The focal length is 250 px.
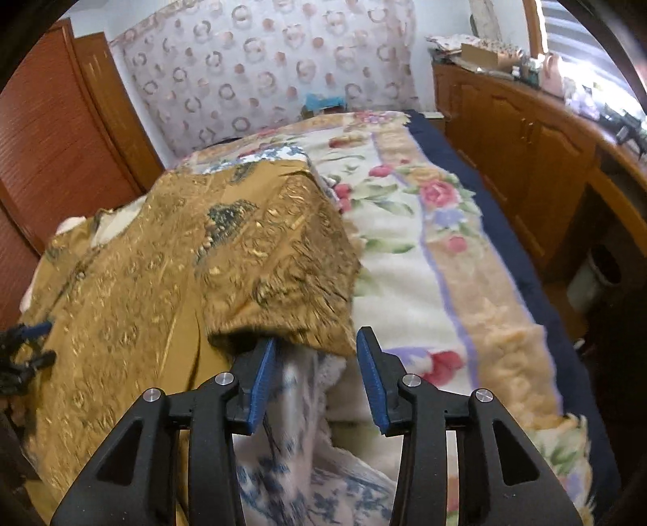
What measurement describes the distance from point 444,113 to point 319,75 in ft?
3.234

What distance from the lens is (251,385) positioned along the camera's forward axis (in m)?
0.077

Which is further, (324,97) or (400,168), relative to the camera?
(324,97)

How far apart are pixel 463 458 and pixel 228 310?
12.3 centimetres

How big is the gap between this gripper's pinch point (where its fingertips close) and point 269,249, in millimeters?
62

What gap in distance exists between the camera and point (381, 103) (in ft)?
5.124

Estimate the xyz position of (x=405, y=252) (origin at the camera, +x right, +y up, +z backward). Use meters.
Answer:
(0.176, 0.030, -0.477)

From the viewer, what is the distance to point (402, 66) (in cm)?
131.1

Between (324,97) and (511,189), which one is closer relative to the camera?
(511,189)

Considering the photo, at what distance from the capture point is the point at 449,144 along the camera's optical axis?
0.776 metres

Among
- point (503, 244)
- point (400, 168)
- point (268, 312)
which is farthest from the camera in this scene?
point (400, 168)

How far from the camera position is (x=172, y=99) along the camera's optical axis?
4.823ft

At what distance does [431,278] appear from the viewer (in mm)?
425

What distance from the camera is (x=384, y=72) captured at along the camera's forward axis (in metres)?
1.364

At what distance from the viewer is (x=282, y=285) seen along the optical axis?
0.429 feet

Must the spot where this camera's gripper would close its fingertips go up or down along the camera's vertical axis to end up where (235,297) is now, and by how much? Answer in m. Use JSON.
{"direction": "up", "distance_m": 0.021}

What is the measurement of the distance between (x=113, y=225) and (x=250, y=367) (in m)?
0.394

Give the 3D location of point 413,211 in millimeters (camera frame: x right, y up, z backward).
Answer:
(228, 133, -553)

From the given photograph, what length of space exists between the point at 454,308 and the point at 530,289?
0.184 m

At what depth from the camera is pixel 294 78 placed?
4.807ft

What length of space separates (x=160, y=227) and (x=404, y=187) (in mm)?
590

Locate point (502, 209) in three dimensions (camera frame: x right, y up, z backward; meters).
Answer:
(1.011, 0.316, -1.053)

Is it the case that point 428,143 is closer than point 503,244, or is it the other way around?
point 503,244

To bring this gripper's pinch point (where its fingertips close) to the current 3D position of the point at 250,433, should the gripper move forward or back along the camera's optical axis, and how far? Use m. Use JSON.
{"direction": "back", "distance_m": 0.065}

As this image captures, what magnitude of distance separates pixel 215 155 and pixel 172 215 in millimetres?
1159

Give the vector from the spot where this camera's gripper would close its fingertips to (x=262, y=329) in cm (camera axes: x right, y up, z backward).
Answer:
(-2.6, 0.8, 1.9)

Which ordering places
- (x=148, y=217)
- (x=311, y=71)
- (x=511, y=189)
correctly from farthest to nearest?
1. (x=311, y=71)
2. (x=511, y=189)
3. (x=148, y=217)
